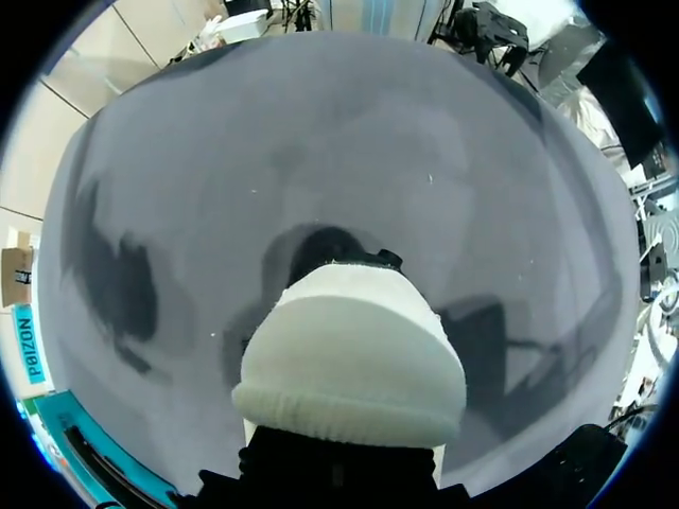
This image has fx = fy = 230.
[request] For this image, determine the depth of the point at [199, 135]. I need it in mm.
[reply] 159 mm
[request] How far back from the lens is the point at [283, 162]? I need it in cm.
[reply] 15.3 cm
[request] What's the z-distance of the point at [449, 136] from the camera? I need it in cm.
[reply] 15.5 cm
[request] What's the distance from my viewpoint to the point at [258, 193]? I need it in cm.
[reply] 15.1 cm
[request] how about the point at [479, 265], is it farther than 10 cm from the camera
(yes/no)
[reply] yes
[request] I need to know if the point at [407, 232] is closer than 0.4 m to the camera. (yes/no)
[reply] yes
